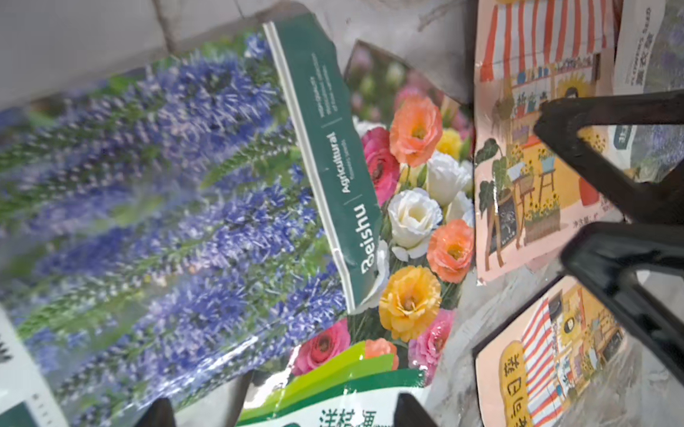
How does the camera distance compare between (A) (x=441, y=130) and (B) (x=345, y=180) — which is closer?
(B) (x=345, y=180)

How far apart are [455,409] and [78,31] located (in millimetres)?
253

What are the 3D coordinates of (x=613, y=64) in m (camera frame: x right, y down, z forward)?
(0.152, -0.081, 0.247)

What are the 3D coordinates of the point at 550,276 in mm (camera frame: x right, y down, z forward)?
(130, 37, 277)

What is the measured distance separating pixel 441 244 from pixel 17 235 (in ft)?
0.56

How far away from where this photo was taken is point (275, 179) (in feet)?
0.46

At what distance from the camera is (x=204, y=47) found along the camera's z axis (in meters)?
0.12

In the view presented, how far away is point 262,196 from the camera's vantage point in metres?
0.14

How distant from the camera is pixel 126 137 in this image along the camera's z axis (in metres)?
0.11

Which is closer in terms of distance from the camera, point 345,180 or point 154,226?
point 154,226

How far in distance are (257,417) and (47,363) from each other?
0.264ft

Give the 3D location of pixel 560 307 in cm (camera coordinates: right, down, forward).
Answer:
(14.4, 5.8, 29.4)

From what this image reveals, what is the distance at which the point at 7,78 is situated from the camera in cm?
9.0

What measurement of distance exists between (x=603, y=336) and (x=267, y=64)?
0.34 meters

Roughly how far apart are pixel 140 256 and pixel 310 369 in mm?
85

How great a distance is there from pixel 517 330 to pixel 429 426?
20.2cm

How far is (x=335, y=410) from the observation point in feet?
0.61

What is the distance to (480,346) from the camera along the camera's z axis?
24.7cm

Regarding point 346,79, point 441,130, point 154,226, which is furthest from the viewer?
point 441,130

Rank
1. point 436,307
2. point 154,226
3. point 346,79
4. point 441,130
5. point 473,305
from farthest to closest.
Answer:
1. point 473,305
2. point 436,307
3. point 441,130
4. point 346,79
5. point 154,226

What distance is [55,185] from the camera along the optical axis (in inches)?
4.00

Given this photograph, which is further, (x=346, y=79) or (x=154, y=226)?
(x=346, y=79)

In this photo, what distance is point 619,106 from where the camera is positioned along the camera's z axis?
165 millimetres
